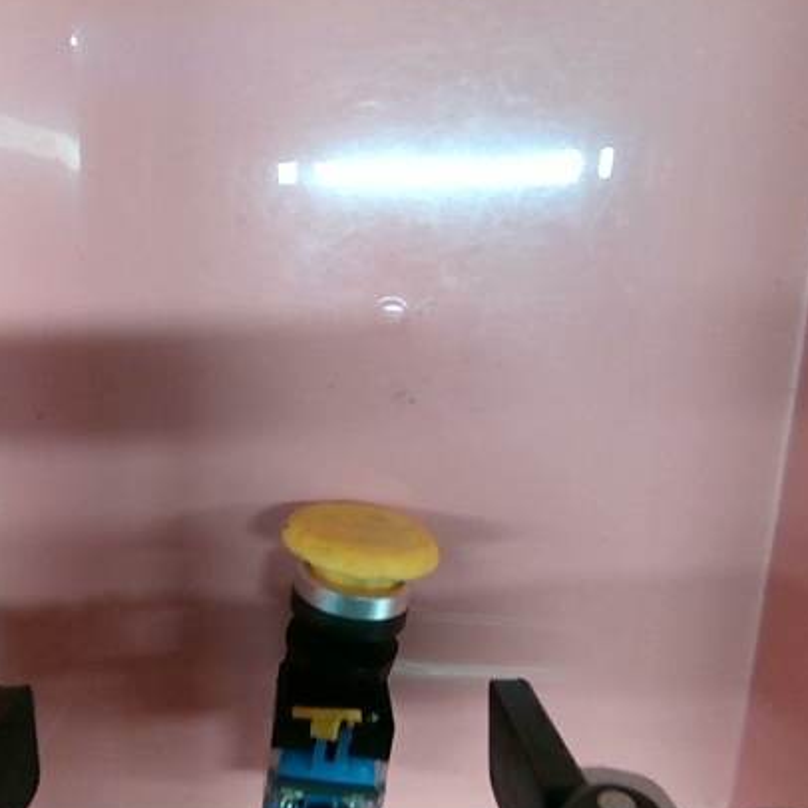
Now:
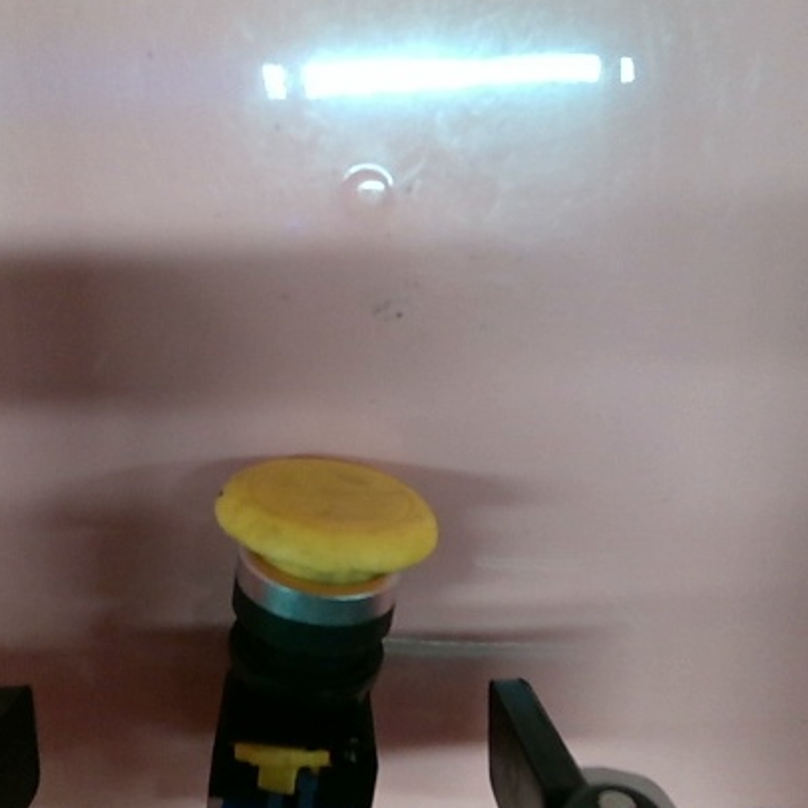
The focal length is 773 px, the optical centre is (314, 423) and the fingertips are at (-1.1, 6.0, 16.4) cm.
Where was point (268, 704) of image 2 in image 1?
[316, 680]
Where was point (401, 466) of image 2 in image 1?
[412, 510]
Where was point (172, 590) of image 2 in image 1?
[241, 599]
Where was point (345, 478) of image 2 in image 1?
[373, 517]
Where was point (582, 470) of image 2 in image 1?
[545, 514]
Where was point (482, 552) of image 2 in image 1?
[472, 574]
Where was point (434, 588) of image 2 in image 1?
[436, 600]
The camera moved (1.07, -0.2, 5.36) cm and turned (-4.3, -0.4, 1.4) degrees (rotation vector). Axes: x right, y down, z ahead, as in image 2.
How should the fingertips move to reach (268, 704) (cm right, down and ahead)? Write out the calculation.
Match in image 1: (316, 680)
Lens distortion: small
Without the rotation = (316, 680) rotated by (4.3, 0.4, -1.4) degrees = (327, 617)
Shift in y = 617 − 704 = -87 px
Pixels from centre = 617 − 423 = 194 px
Depth = (focal length × move down − pixels from centre × move ahead) ÷ shift = (773 × (-0.2) − 194 × 5.36) ÷ (-87) = (-154.6 − 1039.84) ÷ (-87) = -1194.44 ÷ (-87) = 13.7 cm
Right of the camera = (x − centre x) × depth ÷ focal length = (268 − 314) × 13.7 ÷ 773 = -0.8 cm
Down from the camera = (y − centre y) × depth ÷ focal length = (704 − 423) × 13.7 ÷ 773 = 5.0 cm
Offset = (right, down, depth) − fingertips = (-0.8, 5.0, 13.7) − (-1.1, 6.0, 16.4) = (0.3, -1.0, -2.7) cm
Between the fingers? maybe
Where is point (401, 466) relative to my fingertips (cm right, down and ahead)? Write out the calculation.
Match in image 1: (412, 510)
Lens distortion: small, but the shift is too small to rely on once the turn is undone
Estimated depth ≈ 15.2 cm
Right of the camera = (x − centre x) × depth ÷ focal length = (401 − 314) × 15.2 ÷ 773 = 1.7 cm
Down from the camera = (y − centre y) × depth ÷ focal length = (466 − 423) × 15.2 ÷ 773 = 0.8 cm
Offset = (right, down, depth) − fingertips = (1.7, 0.8, 15.2) − (-1.1, 6.0, 16.4) = (2.8, -5.2, -1.2) cm
Between the fingers? no
